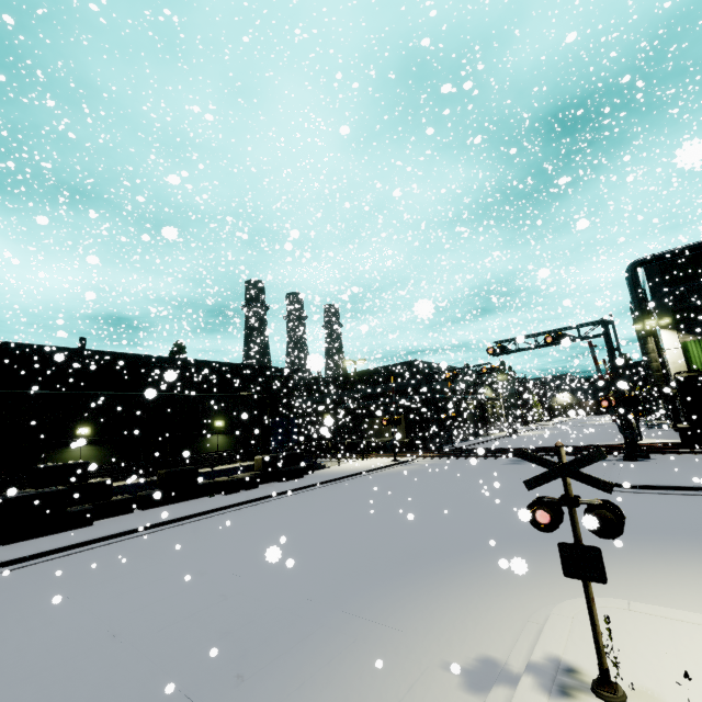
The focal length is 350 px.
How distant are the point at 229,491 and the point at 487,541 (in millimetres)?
15813

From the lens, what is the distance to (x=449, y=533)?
11.5 meters

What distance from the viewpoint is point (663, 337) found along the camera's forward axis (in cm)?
2945

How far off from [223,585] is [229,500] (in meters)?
10.9

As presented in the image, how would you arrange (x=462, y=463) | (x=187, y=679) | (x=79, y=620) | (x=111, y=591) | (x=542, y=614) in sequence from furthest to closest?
1. (x=462, y=463)
2. (x=111, y=591)
3. (x=79, y=620)
4. (x=542, y=614)
5. (x=187, y=679)

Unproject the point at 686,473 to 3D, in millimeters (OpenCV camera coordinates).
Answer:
(15558, 5678, 16297)

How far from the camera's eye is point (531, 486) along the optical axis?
4898 millimetres

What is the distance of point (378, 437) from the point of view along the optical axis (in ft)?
135

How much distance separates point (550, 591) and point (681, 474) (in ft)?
46.6

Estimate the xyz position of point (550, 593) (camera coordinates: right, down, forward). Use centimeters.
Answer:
(407, 497, 718)

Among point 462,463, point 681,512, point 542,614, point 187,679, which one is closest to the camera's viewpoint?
point 187,679

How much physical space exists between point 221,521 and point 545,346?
2426cm

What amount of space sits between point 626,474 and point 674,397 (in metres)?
18.3

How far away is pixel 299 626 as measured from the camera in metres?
6.73

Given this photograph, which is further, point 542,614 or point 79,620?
point 79,620

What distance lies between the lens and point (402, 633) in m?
6.26

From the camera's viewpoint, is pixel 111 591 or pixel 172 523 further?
pixel 172 523

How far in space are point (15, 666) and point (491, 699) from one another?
8.07 metres

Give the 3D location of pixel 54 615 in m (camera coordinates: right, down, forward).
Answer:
(-6.81, 6.08, 8.05)

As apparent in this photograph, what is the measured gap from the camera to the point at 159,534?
1434cm

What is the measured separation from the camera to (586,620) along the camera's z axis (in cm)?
573

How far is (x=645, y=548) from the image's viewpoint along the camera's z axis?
8.98 m

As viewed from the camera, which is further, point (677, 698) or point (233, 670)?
point (233, 670)
